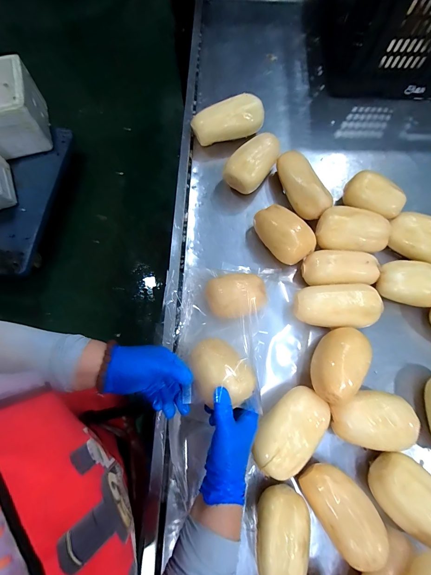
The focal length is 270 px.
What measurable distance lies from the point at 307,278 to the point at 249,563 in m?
0.47

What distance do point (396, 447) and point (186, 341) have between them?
36.8 cm

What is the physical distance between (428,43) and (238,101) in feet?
1.42

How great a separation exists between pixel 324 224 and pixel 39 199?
4.659 feet

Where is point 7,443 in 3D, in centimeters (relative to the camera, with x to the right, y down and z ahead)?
(-15.1, 11.4, 19.7)

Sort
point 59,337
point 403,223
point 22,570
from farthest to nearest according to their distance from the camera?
point 403,223
point 59,337
point 22,570

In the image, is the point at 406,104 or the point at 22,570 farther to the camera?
the point at 406,104

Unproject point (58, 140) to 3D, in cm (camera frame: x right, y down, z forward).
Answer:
(-81.1, -76.0, 140.2)

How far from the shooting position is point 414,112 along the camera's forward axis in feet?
2.22

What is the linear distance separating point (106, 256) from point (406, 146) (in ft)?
4.19

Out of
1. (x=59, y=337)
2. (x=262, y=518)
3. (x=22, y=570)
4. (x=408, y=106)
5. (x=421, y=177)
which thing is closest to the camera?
(x=22, y=570)

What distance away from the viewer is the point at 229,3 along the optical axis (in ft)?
2.58

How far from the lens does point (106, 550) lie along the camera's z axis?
0.697 ft

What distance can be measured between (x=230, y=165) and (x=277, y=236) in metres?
0.20

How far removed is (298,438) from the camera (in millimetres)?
413

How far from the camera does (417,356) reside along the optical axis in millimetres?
511

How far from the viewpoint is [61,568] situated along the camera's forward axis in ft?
0.60

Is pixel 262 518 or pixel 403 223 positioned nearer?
pixel 262 518

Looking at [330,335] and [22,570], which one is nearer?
[22,570]

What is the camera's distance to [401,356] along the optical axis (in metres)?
0.51

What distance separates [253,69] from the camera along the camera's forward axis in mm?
709

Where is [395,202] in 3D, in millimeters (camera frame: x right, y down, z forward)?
(356, -169, 538)

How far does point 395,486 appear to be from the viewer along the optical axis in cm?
39.0
